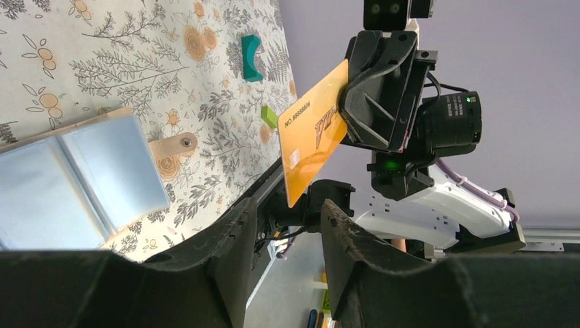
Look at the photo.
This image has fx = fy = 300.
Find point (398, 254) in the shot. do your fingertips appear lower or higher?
Higher
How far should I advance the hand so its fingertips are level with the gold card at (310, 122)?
3.8 centimeters
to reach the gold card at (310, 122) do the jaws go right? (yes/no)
Yes
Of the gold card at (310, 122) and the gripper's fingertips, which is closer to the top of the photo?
The gold card at (310, 122)
